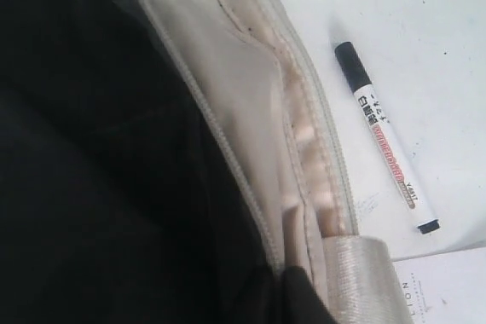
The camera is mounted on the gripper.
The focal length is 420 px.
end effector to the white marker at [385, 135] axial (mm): 161
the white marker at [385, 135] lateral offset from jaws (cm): right 7.1
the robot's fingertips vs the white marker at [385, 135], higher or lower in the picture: lower
